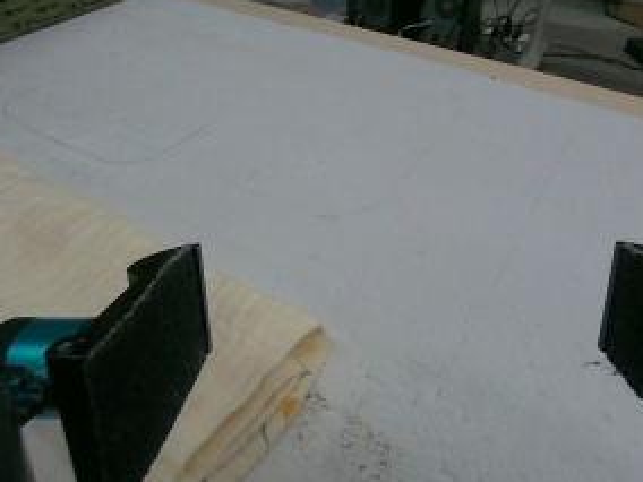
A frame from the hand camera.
Q1. Give me the depth of the point at [44, 256].
A1. Approximately 8.7 in.

Q2. Give the range difference of the point at [356, 281] relative to the point at [431, 458].
A2. The point at [356, 281] is farther by 2.3 in.

Q3. Give me the depth of the point at [114, 254].
A3. About 8.6 in from the camera.

Q4. Checking: how far is the point at [236, 166] from my camera right now?
A4. 11.5 in from the camera.

Q5. Camera-to-point at [453, 465] range?
A5. Depth: 6.4 in.

